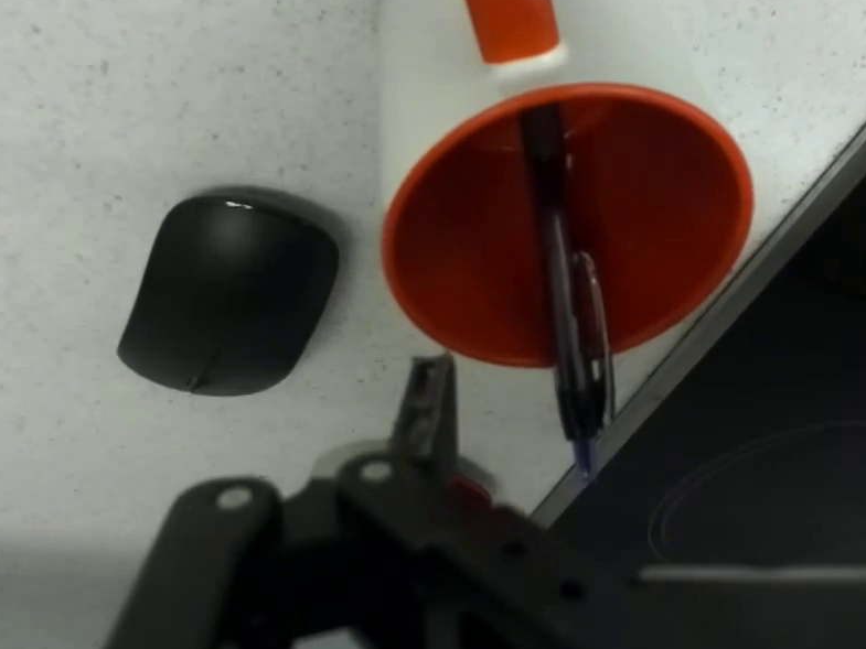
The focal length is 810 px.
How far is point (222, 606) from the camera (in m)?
0.089
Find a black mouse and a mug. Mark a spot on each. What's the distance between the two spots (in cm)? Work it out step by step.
Black mouse: pixel (231, 296), depth ≈ 28.5 cm
Mug: pixel (429, 44), depth ≈ 17.3 cm
Offset across the image ≈ 9.8 cm
Depth offset = 28.5 - 17.3 = 11.2 cm
Straight-line distance = √(offset across the image² + depth offset²) = √(9.8² + 11.2²) = 14.9 cm
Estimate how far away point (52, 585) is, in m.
0.458
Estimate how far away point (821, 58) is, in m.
0.266
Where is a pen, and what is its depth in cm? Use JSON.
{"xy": [558, 264], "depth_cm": 20.3}
